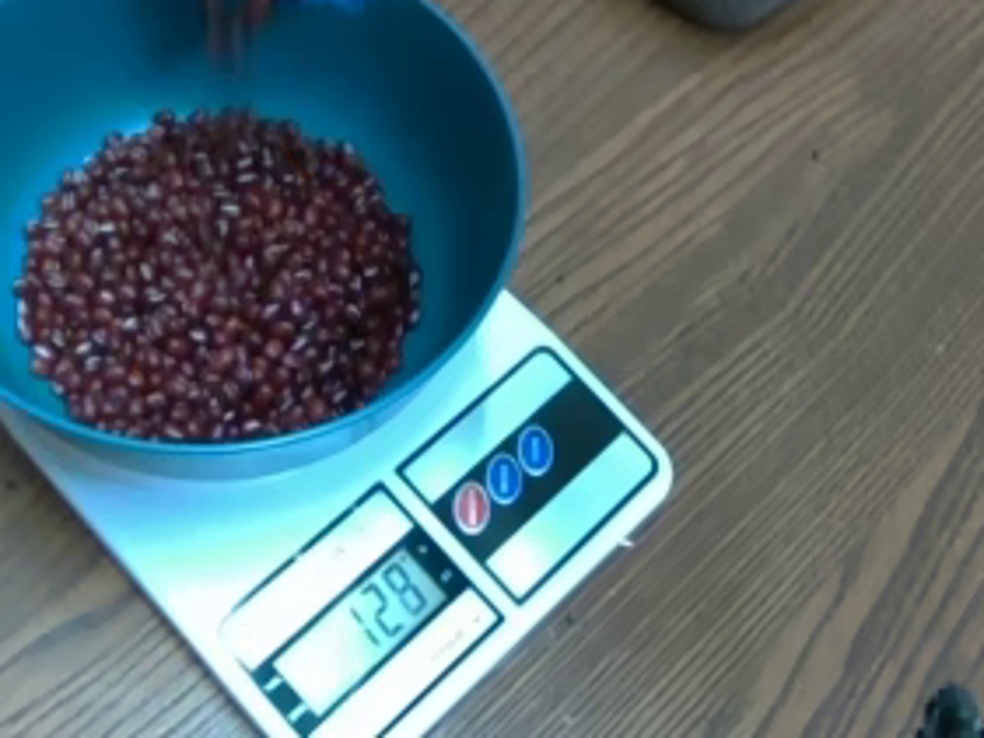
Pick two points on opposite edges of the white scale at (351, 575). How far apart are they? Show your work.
True size ~ 15.0 cm
Opposite edges: (165, 614), (516, 302)
Size in pixels = sqrt((516 - 165)**2 + (614 - 302)**2) = 470 px
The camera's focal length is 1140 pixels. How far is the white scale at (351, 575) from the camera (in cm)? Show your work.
Depth = focal length * true size / size in pixels = 1140 * 15.0 / 470 = 36.4 cm
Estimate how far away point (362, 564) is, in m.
0.339
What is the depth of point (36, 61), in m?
0.338
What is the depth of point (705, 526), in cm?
37.1
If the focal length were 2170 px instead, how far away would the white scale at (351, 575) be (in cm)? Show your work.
Depth = focal length * true size / size in pixels = 2170 * 15.0 / 470 = 69.3 cm
